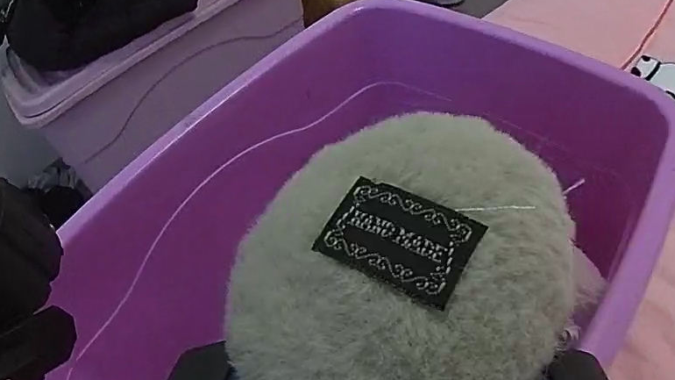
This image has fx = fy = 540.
When the tub at (657, 144) is dragged toward the photo's centre, which side of it leads, left or right?
1. right
2. left

2.

Which half of the frame is the worse place to drop a tool that must not touch the part of the tub at (657, 144), right or left?
1. right
2. left

1.

